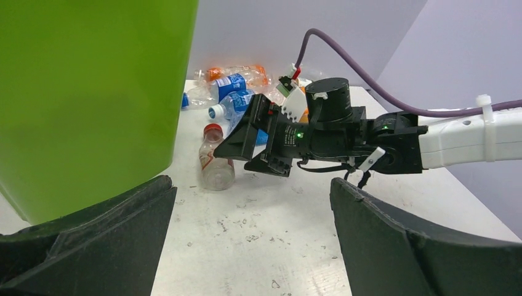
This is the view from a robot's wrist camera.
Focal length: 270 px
From the fingertips, the distance to the bottle at column 218, row 172 comes to 12.9 inches.
